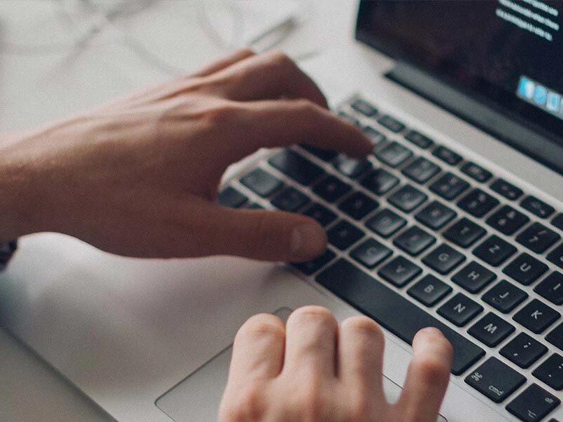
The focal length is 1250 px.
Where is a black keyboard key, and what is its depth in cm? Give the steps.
Pixel: (394, 311)
Edge pixels: (324, 270), (476, 360)
Apparent size = √((476 − 324)² + (360 − 270)²) = 177 px
Real size ≈ 7.9 cm
Distance = focal length × real size ÷ apparent size = 1250 × 7.9 ÷ 177 = 55.8 cm
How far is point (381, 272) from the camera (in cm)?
57.3
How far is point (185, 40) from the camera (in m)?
0.75
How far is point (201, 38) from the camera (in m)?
0.75
